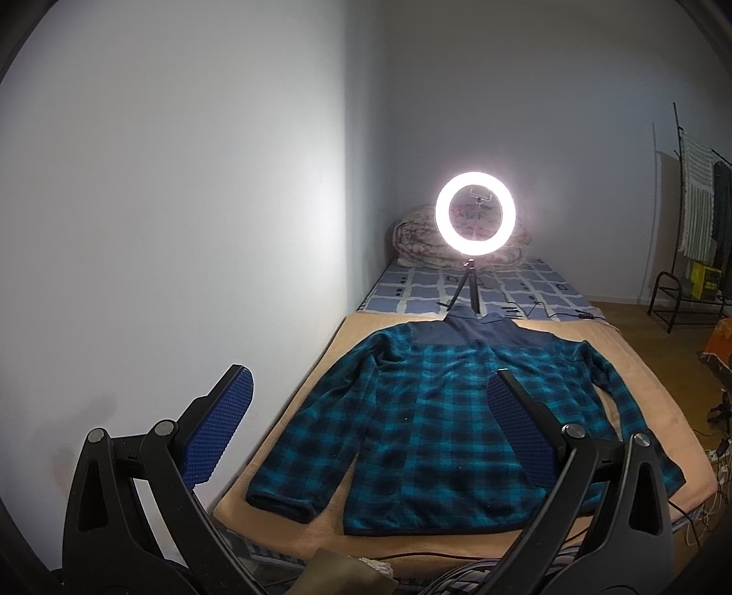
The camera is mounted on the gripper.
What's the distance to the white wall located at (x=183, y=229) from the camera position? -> 27cm.
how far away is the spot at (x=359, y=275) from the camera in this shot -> 101cm.
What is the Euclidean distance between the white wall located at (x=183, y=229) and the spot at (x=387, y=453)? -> 45cm.
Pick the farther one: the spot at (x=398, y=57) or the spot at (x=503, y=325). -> The spot at (x=398, y=57).
